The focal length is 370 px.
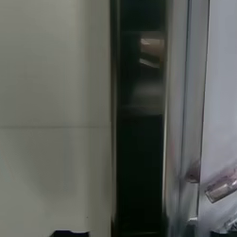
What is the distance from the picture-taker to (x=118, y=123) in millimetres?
74

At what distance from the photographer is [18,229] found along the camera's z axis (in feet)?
0.409

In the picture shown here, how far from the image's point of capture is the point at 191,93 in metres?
0.095

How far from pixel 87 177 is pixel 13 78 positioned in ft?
0.119

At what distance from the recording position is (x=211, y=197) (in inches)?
4.49

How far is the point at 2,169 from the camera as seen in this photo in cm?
11.6

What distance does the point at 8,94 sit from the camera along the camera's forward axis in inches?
4.16

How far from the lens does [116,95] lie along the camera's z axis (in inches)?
2.83

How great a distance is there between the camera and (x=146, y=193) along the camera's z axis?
0.264 feet

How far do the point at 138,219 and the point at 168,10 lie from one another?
1.76 inches

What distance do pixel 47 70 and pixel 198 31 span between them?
42 mm

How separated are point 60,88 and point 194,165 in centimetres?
4.4

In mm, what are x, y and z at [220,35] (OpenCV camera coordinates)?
(27, -22, 94)

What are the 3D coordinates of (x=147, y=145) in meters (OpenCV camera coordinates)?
(0.006, 0.005, 0.076)

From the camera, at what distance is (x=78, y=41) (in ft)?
0.323

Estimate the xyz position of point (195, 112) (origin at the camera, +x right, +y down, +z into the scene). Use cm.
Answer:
(2.1, -0.2, 10.0)

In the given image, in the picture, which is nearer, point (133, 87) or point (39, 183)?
point (133, 87)

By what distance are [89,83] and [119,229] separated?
39 millimetres
